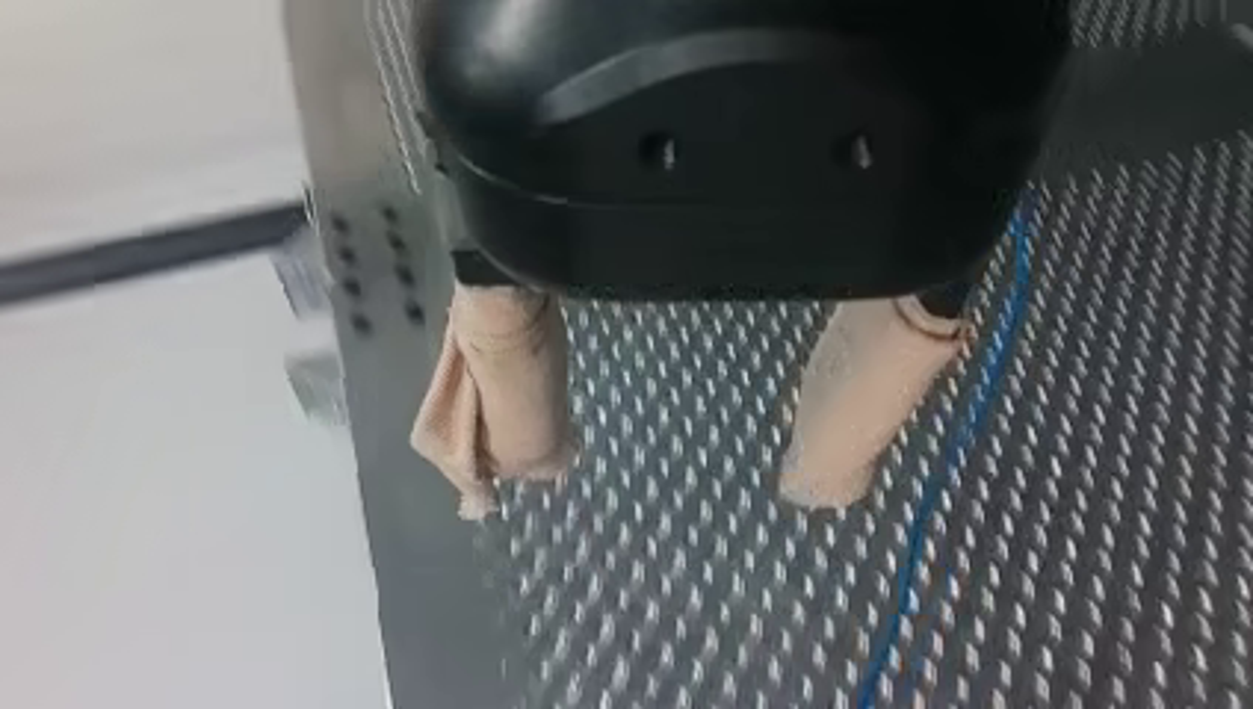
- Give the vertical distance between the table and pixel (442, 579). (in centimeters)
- Approx. 0.0 cm
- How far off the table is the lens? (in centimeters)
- Approx. 36.6 cm
